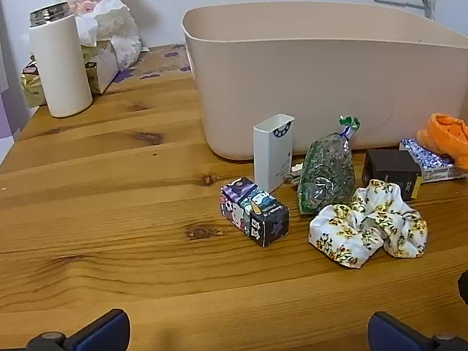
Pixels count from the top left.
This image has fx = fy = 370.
Operator: Which is farther away in this picture, the small dark cartoon-printed box at [250, 208] or the tissue box at [435, 166]?
Robot: tissue box
Operator: what depth is the tall beige plastic bin at
Measure in inches.
Robot: 10.4
Operator: For a two-finger grasp, how wide is the small dark cartoon-printed box at [250, 208] (inches)?
Robot: 1.3
Operator: How long is the small dark cartoon-printed box at [250, 208] in actual size (inches)?
Robot: 2.3
